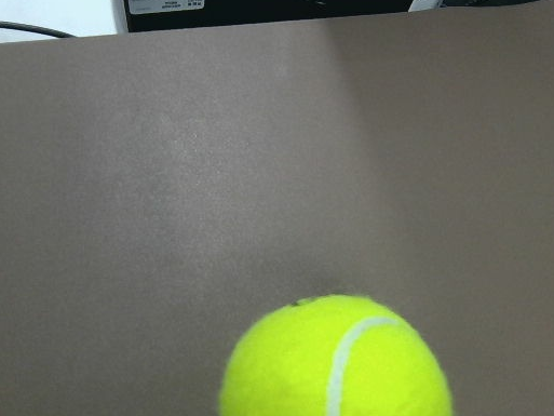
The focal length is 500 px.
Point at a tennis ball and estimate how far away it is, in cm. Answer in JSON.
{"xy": [330, 364], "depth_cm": 12.4}
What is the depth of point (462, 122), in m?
0.25
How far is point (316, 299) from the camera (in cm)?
14.9
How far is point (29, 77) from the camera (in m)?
0.22
